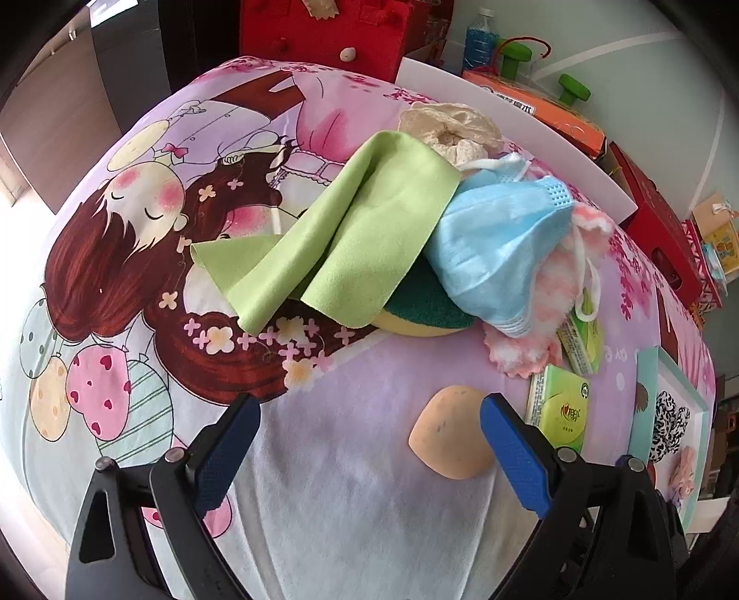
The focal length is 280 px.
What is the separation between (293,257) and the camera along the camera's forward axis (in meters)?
0.122

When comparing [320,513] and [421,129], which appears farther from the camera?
[421,129]

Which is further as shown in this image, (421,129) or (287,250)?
(421,129)

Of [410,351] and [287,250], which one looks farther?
[410,351]

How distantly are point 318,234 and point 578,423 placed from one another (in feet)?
0.617

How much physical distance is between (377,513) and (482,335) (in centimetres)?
11.9

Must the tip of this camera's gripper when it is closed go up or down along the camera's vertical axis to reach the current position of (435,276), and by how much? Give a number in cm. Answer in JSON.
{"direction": "up", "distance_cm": 5.4}

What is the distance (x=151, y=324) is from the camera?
129mm

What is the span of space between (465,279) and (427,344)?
0.052 meters

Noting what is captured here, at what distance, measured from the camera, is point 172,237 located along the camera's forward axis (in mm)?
145

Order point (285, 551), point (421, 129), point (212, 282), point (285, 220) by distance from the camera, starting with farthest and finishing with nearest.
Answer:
point (421, 129) > point (285, 220) > point (212, 282) > point (285, 551)

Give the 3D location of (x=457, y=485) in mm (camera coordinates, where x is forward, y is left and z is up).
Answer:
(132, -49, -93)

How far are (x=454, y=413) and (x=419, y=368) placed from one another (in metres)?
0.032

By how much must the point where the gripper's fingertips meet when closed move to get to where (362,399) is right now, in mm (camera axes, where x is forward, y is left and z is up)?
(9, 3, -6)

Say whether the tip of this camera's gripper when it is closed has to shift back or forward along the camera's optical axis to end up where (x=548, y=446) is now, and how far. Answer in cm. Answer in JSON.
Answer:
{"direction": "back", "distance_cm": 5.9}

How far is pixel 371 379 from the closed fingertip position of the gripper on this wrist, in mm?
13

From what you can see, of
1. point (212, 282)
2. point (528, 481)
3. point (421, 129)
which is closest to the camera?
point (528, 481)

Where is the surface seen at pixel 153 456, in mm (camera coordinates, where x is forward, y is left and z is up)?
(107, 116, -75)

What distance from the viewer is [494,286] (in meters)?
0.110

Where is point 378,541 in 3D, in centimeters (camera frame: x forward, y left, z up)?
(11.5, -0.5, -11.7)

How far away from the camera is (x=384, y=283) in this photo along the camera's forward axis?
11.7cm

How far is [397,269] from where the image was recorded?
0.377 feet

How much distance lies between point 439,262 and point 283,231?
3.86 inches

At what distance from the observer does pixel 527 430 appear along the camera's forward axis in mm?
81

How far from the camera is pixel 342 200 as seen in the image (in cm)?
12.7

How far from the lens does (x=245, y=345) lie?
0.449ft

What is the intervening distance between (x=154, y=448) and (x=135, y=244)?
13.0 centimetres
